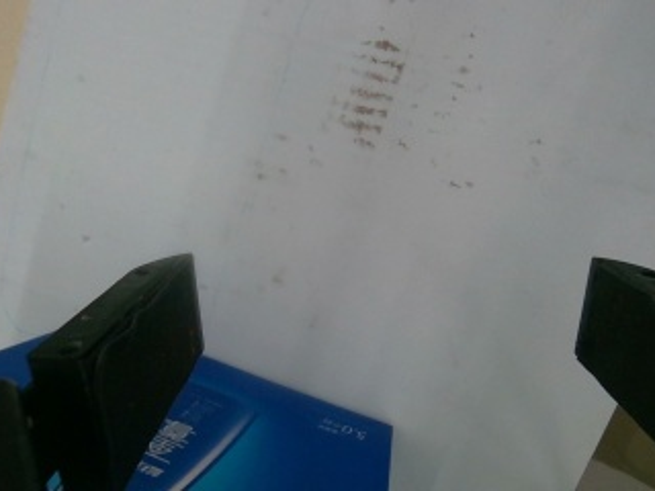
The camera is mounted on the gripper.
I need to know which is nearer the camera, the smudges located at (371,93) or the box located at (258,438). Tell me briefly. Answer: Should be the box.
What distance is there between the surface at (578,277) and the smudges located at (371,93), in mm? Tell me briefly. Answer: Approximately 190 millimeters.
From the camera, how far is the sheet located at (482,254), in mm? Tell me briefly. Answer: Maybe 305 millimeters.
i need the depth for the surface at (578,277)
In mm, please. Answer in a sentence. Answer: It's roughly 297 millimeters from the lens.
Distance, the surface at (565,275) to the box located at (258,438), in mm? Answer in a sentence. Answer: It's about 228 millimeters.
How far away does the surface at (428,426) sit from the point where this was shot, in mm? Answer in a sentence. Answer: It's 325 millimeters away.
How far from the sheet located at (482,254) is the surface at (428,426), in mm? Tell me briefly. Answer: Straight line: 133 millimeters.
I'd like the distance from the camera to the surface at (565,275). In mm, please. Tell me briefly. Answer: About 298 millimeters from the camera.
